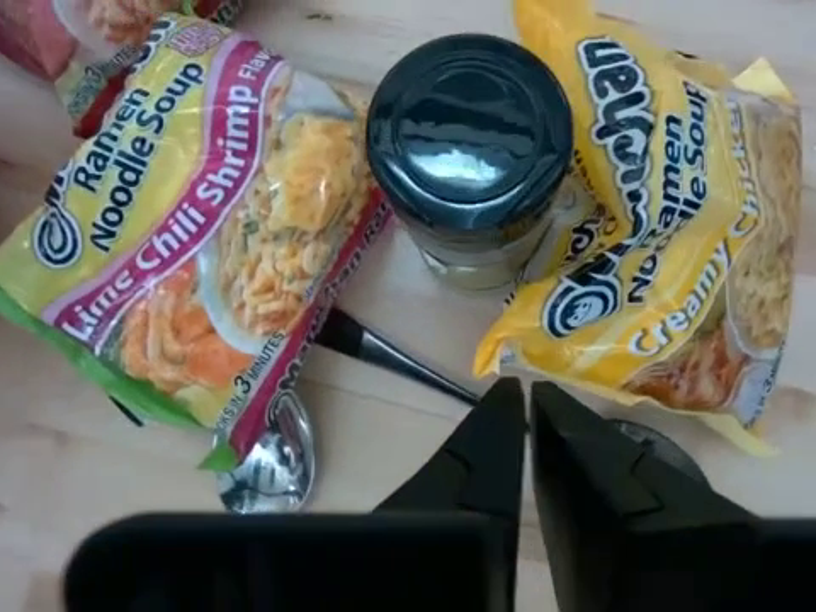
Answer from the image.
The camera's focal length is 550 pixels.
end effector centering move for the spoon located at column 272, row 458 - 7.9 cm left, then 5.7 cm down
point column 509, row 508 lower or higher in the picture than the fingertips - lower
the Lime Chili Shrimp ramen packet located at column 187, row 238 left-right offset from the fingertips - 10.2 cm left
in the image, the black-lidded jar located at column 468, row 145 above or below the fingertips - above
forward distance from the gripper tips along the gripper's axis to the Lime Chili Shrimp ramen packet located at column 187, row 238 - 7.5 cm
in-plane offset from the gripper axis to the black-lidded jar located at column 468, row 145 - 1.2 cm left, then 4.7 cm up
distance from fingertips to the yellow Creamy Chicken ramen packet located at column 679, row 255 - 7.4 cm
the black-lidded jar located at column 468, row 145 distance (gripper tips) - 5.3 cm
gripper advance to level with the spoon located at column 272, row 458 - 6.1 cm
